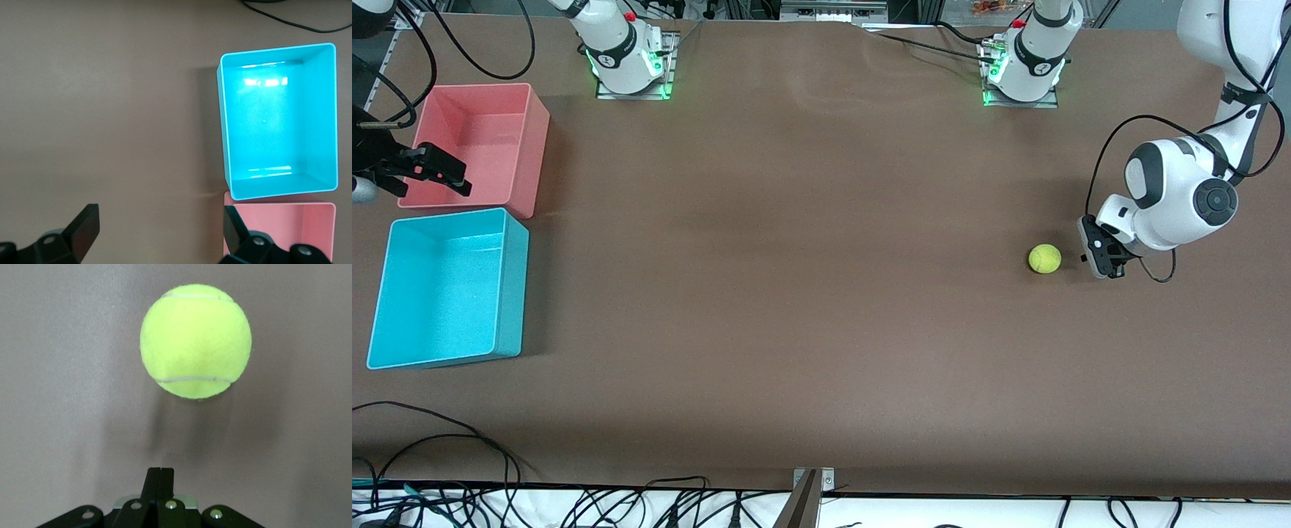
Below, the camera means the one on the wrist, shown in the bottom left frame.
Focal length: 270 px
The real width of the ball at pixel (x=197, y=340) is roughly 2.4 inches.
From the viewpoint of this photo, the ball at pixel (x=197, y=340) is 5.3 inches away.
